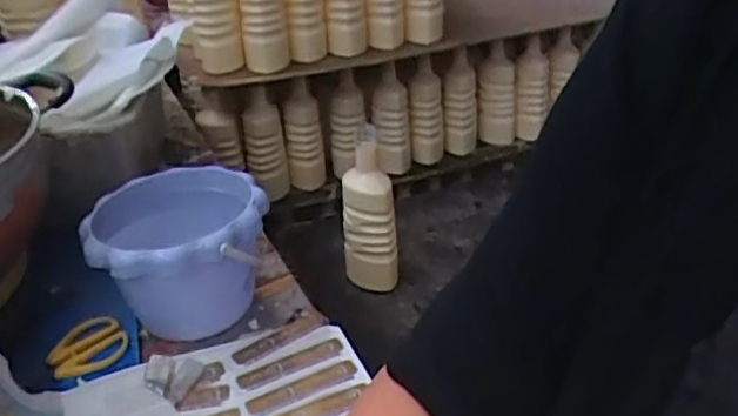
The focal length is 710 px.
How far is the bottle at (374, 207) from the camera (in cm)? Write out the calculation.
Edges: (365, 123), (372, 292)
True span ≈ 26.2 cm
Span in pixels = √((372 - 365)² + (292 - 123)²) = 169 px
Depth = focal length · true span / span in pixels = 710 · 26.2 / 169 = 110.1 cm
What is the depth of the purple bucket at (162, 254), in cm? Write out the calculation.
Edges: (78, 231), (261, 231)
True span ≈ 16.8 cm
Span in pixels = 261 - 78 = 183 px
Depth = focal length · true span / span in pixels = 710 · 16.8 / 183 = 65.2 cm
